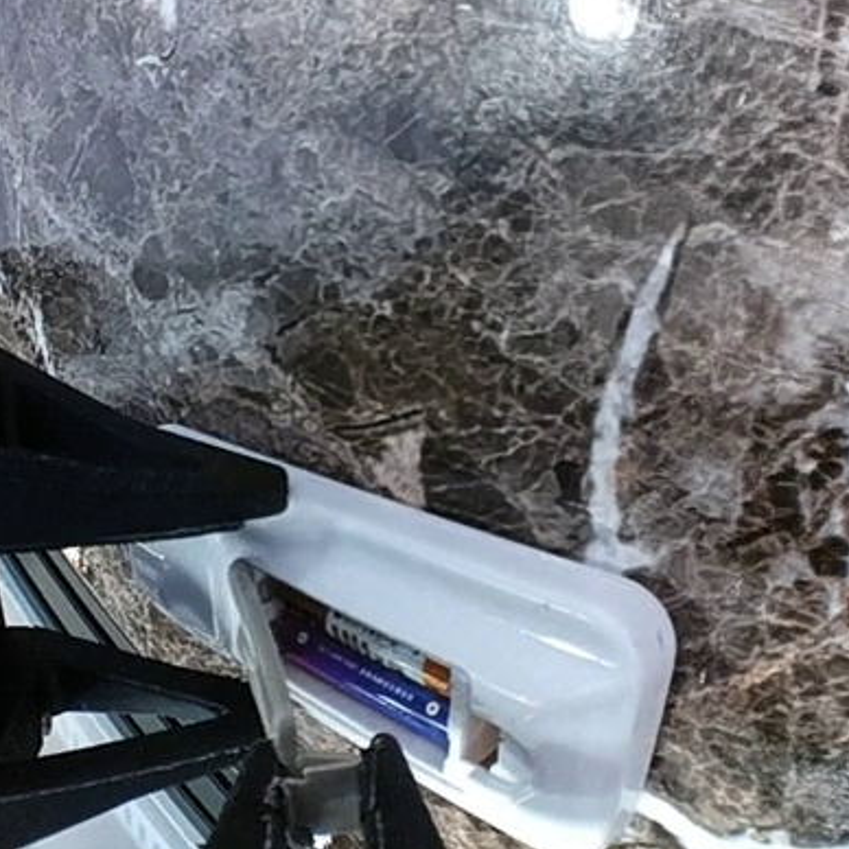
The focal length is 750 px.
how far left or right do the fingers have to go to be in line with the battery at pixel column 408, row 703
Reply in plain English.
Probably 0.014 m right.
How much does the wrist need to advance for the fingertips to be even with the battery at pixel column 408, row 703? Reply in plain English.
Around 0.019 m to go.
